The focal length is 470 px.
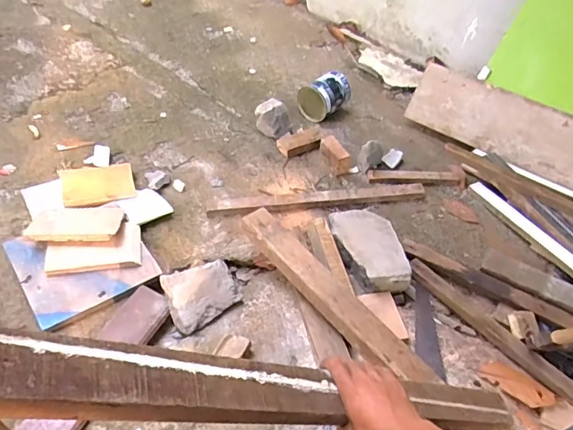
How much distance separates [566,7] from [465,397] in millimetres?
1154

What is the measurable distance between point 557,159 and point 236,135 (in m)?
0.861

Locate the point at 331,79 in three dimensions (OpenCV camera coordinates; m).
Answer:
(0.132, -0.394, 1.377)

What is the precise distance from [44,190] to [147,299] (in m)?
0.400

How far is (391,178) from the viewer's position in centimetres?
124.5

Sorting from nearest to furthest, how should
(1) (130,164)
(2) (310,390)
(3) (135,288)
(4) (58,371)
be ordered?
(4) (58,371), (2) (310,390), (3) (135,288), (1) (130,164)

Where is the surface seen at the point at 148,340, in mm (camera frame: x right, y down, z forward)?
(-274, 249, 939)

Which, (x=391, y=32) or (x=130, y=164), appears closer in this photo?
(x=130, y=164)

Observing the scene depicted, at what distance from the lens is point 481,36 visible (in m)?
1.477

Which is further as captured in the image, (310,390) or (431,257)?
(431,257)

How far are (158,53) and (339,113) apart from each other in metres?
0.663

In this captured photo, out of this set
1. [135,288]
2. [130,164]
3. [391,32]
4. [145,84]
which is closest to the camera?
[135,288]

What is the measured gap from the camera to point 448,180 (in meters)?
1.232

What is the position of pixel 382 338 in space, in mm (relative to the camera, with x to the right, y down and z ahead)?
(171, 219, 840)

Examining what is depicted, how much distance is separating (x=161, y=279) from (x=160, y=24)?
3.850 ft

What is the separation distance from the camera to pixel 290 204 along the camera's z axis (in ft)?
3.810

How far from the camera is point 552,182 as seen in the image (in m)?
1.249

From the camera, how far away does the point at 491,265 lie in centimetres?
105.5

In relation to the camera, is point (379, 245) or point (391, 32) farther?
point (391, 32)

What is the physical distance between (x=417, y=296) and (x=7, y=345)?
32.47 inches

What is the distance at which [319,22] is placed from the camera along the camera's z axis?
1804mm

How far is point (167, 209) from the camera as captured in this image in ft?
3.742

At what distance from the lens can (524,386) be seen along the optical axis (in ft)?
2.860
